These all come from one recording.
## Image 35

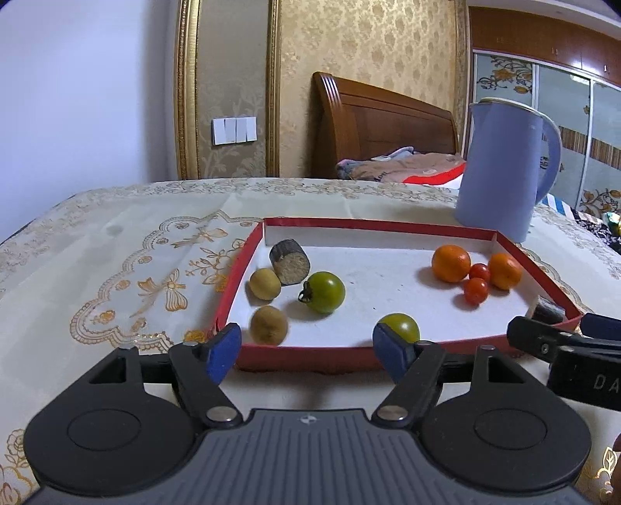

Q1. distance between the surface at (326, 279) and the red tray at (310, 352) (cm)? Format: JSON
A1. {"answer_cm": 7.5}

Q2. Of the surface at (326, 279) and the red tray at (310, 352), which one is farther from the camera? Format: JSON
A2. {"answer": "surface at (326, 279)"}

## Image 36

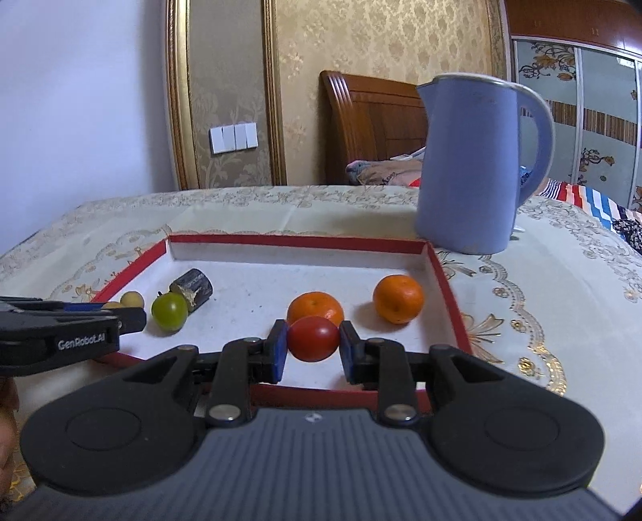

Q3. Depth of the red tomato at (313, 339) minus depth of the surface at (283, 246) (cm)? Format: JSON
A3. {"answer_cm": -20.6}

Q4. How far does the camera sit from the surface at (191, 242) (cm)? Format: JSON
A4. {"answer_cm": 34.8}

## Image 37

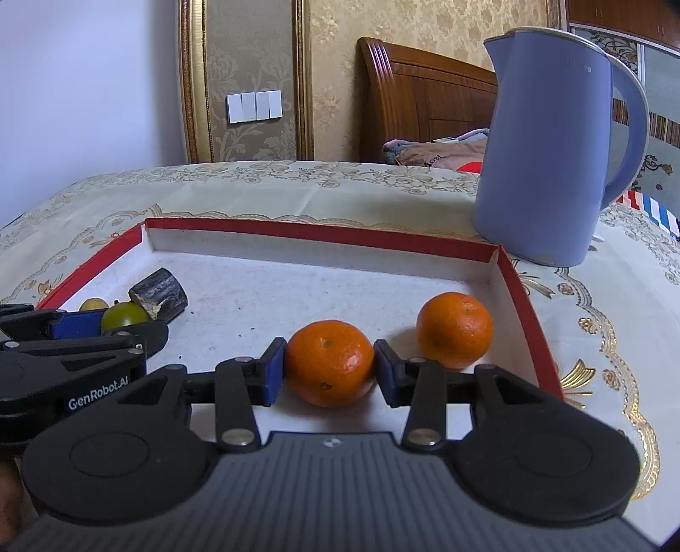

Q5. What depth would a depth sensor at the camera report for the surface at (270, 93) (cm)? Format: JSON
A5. {"answer_cm": 86.1}

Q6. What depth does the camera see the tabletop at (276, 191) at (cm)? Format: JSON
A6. {"answer_cm": 41.4}

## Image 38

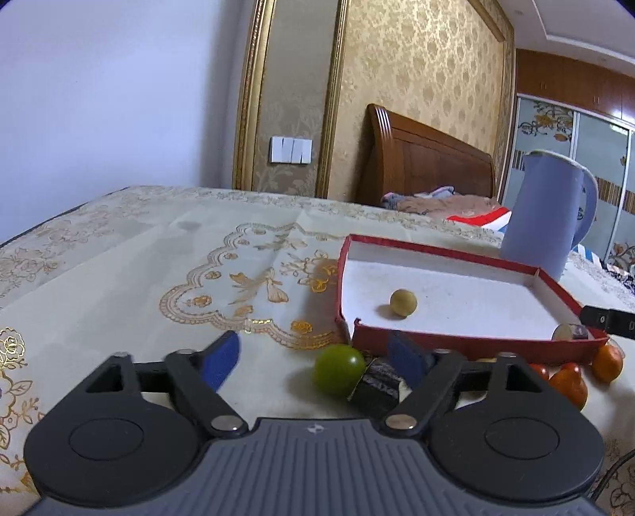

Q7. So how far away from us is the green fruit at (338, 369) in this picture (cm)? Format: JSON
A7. {"answer_cm": 17.5}

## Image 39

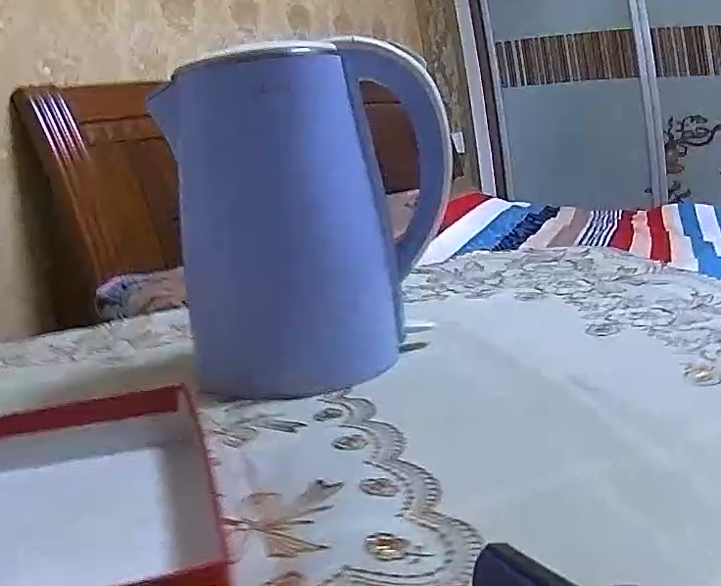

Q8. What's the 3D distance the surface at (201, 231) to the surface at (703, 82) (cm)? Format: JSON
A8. {"answer_cm": 336.3}

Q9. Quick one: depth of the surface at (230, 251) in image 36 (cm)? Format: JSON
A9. {"answer_cm": 34.7}

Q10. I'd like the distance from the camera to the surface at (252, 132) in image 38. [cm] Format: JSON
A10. {"answer_cm": 87.9}

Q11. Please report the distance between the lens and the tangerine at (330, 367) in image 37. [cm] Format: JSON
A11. {"answer_cm": 13.2}

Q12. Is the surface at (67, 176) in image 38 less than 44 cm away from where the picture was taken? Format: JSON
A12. {"answer": false}

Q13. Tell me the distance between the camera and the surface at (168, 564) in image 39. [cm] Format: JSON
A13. {"answer_cm": 28.5}

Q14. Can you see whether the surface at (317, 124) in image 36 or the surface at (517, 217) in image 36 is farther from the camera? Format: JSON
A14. {"answer": "surface at (317, 124) in image 36"}

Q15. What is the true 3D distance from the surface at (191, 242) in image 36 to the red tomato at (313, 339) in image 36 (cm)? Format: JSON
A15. {"answer_cm": 26.9}

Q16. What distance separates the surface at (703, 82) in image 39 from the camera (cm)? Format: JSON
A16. {"answer_cm": 315.8}

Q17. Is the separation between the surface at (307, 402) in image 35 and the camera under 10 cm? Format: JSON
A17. {"answer": false}

